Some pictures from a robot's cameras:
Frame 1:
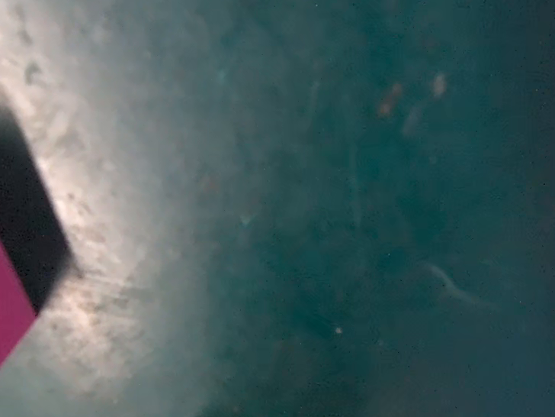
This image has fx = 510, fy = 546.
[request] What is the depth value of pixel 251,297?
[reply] Approx. 8.2 centimetres
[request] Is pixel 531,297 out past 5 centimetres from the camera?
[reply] Yep
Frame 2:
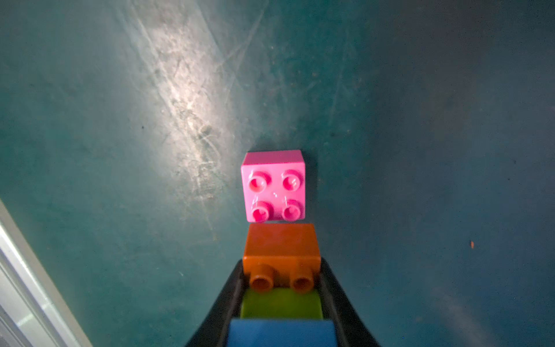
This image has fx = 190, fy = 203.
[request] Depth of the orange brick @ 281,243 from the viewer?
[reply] Approx. 8.1 centimetres
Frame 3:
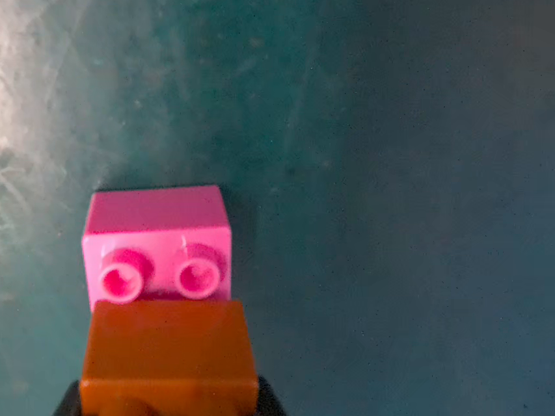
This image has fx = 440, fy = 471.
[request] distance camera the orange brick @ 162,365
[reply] Approx. 7.8 centimetres
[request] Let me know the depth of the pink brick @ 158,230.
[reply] Approx. 8.8 centimetres
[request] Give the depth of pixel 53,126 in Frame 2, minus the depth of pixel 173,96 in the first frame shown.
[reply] 3.2 centimetres
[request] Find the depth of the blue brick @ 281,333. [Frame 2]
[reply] Approx. 5.6 centimetres
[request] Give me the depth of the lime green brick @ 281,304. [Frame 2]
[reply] Approx. 7.3 centimetres
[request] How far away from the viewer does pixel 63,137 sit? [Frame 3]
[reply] Approx. 9.1 centimetres
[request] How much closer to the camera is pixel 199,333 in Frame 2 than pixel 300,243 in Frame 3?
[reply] 5.8 centimetres
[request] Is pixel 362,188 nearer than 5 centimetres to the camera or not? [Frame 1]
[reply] Nope
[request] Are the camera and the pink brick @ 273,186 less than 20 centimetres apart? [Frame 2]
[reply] Yep
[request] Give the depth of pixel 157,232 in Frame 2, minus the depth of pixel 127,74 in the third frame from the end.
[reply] 5.8 centimetres
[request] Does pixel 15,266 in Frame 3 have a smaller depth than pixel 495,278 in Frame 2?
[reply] Yep
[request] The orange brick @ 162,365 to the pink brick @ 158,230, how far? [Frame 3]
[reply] Approx. 2.4 centimetres
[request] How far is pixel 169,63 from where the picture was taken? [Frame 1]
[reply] Approx. 7.2 centimetres
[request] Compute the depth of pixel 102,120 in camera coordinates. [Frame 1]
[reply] Approx. 7.4 centimetres
